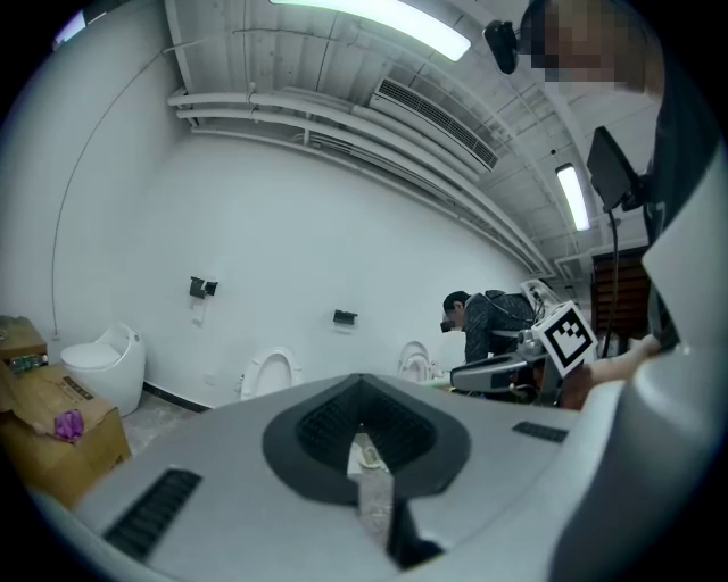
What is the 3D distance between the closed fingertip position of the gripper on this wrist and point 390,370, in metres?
1.603

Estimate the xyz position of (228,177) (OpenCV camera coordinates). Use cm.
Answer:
(-123.5, -103.4, 115.3)

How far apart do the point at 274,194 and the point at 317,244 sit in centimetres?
61.5

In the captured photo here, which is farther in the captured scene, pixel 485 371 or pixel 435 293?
pixel 435 293

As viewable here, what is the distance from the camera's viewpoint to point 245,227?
3.947ft

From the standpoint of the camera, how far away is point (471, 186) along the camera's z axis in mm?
1502

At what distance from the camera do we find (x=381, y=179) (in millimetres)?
1592

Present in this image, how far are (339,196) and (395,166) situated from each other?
2.266 feet

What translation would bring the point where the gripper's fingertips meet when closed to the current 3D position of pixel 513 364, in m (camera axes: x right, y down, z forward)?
(0.173, 0.035, 0.049)

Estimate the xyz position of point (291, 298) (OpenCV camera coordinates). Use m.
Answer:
(-0.568, 0.059, 1.299)

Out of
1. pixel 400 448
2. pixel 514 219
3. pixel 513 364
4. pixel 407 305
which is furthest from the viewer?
pixel 514 219

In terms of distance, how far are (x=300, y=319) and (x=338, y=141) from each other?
5.578 ft

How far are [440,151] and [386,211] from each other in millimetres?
822

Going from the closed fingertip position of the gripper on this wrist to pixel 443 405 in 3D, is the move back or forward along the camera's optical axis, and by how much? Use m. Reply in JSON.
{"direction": "back", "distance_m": 0.050}

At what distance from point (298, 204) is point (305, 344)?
121.4cm

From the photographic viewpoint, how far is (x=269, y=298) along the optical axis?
1.236m

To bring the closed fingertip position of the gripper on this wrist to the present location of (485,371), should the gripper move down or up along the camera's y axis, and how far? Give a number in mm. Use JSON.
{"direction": "down", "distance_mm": 47}

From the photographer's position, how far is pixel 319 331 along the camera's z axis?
1.349 m

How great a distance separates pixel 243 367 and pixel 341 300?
3.152ft

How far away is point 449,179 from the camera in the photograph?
1501 millimetres

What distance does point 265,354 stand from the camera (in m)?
0.910

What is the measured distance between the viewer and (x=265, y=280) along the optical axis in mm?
1238

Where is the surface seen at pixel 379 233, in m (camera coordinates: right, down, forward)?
(0.155, -0.565, 1.632)

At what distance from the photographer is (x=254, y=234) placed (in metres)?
1.227

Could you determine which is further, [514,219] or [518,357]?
[514,219]

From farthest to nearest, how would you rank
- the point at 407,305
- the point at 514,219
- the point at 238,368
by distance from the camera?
the point at 514,219, the point at 407,305, the point at 238,368

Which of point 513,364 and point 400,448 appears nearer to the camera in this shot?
point 400,448
